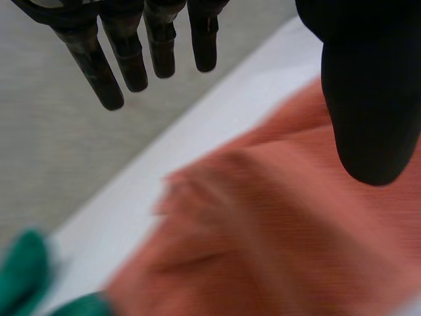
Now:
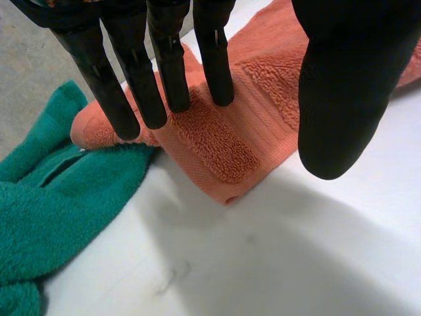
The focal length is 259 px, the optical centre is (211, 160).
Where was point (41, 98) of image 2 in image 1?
[4, 222]
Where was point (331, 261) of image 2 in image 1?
out of view
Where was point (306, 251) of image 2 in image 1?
out of view
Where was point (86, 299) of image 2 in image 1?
out of view
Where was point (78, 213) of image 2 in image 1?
out of view
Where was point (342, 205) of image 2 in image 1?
out of view
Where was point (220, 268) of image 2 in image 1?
out of view
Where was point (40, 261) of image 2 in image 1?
out of view
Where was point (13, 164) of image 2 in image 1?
out of view
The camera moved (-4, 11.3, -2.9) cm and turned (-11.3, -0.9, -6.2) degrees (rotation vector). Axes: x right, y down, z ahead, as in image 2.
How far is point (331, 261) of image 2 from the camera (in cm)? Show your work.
Same point in image 1: out of view, so can't triangulate
Estimated depth ≈ 11.2 cm
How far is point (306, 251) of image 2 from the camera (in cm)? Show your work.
Same point in image 1: out of view, so can't triangulate
Estimated depth ≈ 12.0 cm
